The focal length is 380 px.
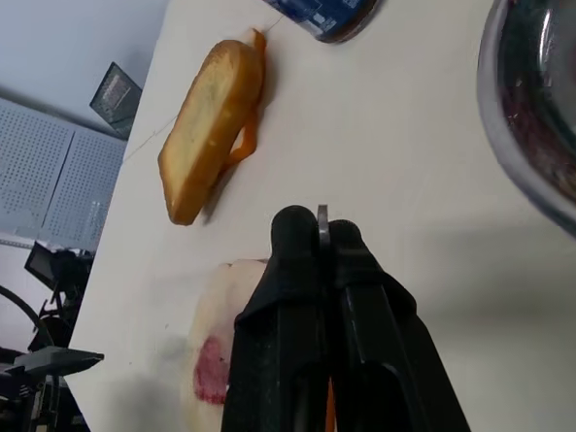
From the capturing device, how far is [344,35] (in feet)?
0.724

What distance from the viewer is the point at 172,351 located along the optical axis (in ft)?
0.966

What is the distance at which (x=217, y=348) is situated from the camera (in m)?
0.220

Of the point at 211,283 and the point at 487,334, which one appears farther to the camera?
the point at 211,283

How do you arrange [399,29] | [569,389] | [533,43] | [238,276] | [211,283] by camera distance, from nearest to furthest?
[569,389] < [533,43] < [399,29] < [238,276] < [211,283]

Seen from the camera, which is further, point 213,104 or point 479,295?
point 213,104

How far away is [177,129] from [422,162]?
10.21 inches

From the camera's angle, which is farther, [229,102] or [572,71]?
[229,102]

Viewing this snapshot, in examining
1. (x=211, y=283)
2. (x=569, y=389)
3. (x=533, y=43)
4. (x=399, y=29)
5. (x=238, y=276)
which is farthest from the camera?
(x=211, y=283)

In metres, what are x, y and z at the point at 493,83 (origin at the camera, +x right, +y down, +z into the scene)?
(0.064, -0.041, 0.119)

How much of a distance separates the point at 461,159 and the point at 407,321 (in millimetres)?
93

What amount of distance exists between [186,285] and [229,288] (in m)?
0.092

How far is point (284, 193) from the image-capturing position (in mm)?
231

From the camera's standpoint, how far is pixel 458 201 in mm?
137

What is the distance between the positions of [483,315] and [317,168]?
0.383 ft

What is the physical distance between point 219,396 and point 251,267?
0.071 meters

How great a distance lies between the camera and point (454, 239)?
0.134 meters

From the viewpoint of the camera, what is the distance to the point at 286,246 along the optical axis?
0.274 ft

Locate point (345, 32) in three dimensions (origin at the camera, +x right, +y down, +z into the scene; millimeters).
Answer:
(33, -106, 218)

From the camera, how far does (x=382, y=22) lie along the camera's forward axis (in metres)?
0.203

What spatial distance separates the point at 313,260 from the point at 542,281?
75 mm

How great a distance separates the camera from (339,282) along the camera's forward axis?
0.233 feet

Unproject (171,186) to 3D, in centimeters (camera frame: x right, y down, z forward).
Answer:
(-9.8, -2.5, 31.7)
